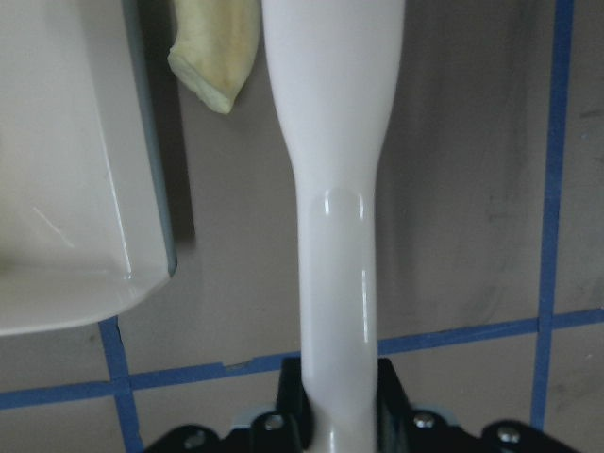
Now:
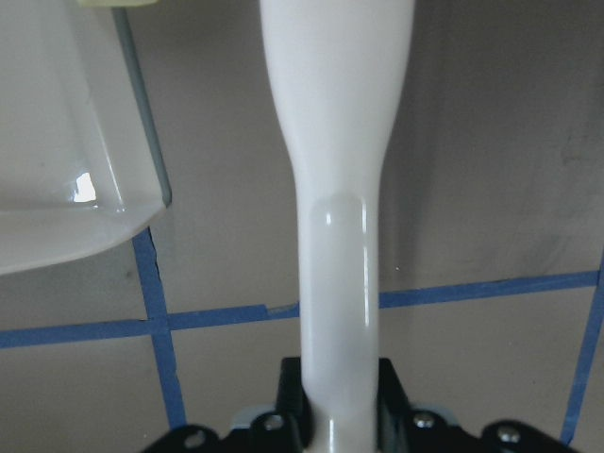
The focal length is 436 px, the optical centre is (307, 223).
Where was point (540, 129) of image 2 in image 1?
[463, 192]
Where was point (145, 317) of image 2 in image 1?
[108, 378]
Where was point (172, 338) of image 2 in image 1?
[134, 398]
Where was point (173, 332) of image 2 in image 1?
[135, 392]
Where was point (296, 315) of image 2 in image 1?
[252, 371]
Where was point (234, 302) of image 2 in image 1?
[192, 361]
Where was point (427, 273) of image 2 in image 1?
hidden
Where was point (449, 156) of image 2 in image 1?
[383, 218]
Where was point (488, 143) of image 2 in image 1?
[417, 206]
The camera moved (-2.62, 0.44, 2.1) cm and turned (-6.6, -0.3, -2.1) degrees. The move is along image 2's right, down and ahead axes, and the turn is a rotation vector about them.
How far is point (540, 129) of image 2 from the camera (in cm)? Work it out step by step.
In image 1: (463, 192)
Lens distortion: small
Corrected for the turn = (463, 192) rotated by (6.6, 0.3, 2.1) degrees = (470, 147)
Shift in x = 470 - 540 = -70 px
Pixels from centre = 470 - 307 = 163 px
Depth = (focal length · move right - pixels from centre · move ahead) / shift = (436 · (-2.62) - 163 · 2.1) / (-70) = (-1142.32 - 342.3) / (-70) = -1484.62 / (-70) = 21.2 cm
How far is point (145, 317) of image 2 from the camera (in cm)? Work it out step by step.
In image 1: (108, 378)
Lens distortion: small
Corrected for the turn = (108, 378) rotated by (6.6, 0.3, 2.1) degrees = (113, 316)
Shift in x = 113 - 145 = -32 px
Pixels from centre = 113 - 307 = -194 px
Depth = (focal length · move right - pixels from centre · move ahead) / shift = (436 · (-2.62) - (-194) · 2.1) / (-32) = (-1142.32 - (-407.4)) / (-32) = -734.92 / (-32) = 23.0 cm
